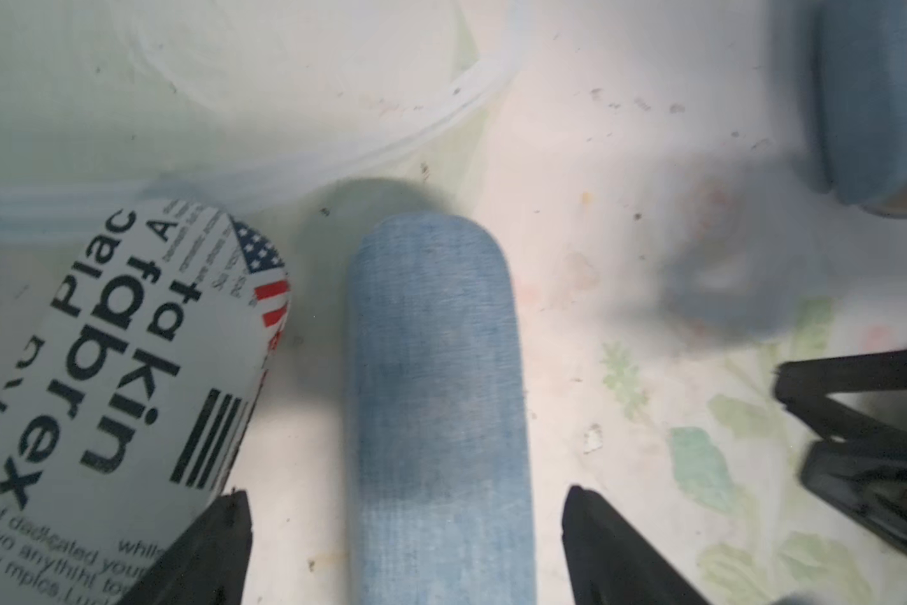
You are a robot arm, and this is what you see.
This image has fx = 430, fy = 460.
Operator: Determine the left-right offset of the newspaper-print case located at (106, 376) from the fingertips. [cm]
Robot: Estimate: 7.7 cm left.
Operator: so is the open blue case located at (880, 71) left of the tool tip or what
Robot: No.
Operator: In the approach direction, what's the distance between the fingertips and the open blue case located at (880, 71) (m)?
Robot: The open blue case located at (880, 71) is 0.184 m ahead.
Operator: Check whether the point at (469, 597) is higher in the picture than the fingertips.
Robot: No.
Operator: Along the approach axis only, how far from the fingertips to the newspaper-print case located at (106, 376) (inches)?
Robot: It's 0.9 in.
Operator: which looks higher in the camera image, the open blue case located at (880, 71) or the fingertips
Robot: In the camera image, the open blue case located at (880, 71) appears higher than the fingertips.
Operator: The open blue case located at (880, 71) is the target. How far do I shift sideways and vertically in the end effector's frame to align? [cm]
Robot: Aligning the claw with the open blue case located at (880, 71) in the gripper's own frame takes 25.4 cm right and 6.6 cm up.
